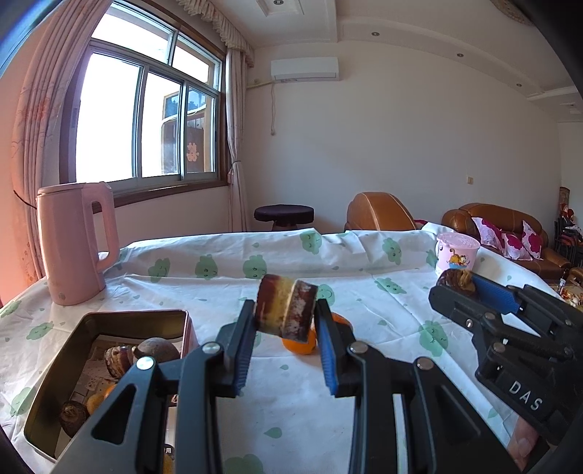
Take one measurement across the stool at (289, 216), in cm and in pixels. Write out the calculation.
Real span ≈ 57.2 cm
Endpoints: (255, 219), (314, 215)
Span in the image = √((314 - 255)² + (219 - 215)²) = 59 px
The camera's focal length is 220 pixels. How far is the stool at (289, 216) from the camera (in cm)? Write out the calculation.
Depth = focal length × real span / span in the image = 220 × 57.2 / 59 = 213.3 cm
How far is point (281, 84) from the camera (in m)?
2.123
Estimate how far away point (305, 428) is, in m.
0.136
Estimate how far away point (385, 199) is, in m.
1.402
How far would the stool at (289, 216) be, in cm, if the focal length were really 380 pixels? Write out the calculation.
Depth = focal length × real span / span in the image = 380 × 57.2 / 59 = 368.4 cm
